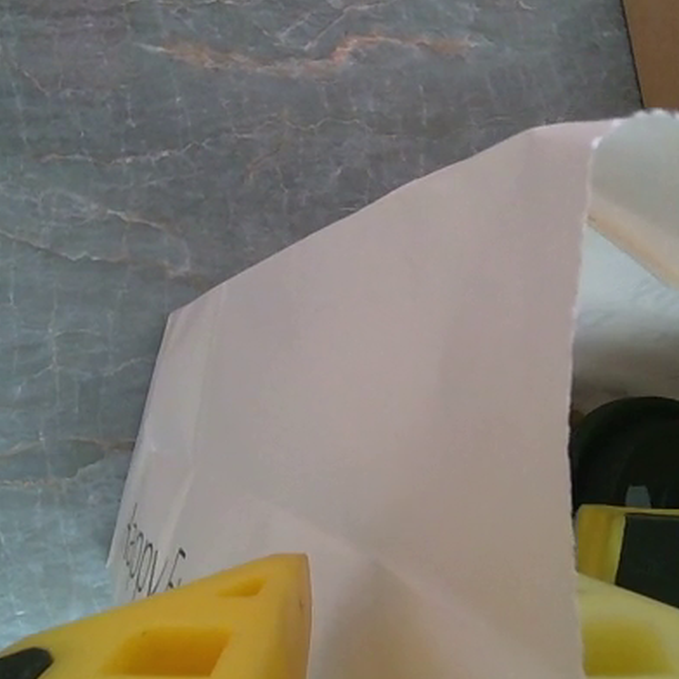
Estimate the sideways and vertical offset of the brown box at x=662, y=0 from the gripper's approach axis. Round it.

16 cm right and 7 cm up.

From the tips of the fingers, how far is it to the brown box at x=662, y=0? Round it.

Around 42 cm.

